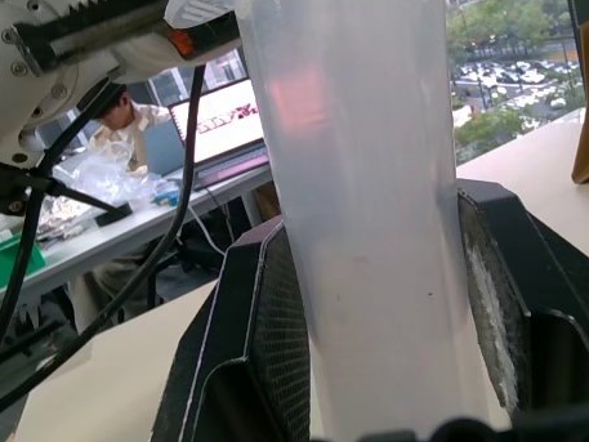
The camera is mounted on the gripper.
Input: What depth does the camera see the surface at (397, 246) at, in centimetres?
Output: Estimated at 8.6 cm.
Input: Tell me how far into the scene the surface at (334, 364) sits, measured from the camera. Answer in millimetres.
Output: Close to 98 mm.
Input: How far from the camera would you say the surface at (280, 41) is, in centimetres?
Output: Looks like 8.2 cm.
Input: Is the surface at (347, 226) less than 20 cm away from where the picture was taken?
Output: yes
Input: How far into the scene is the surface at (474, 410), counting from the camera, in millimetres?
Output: About 102 mm from the camera.
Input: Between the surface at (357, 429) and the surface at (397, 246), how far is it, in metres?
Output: Approximately 0.040 m.
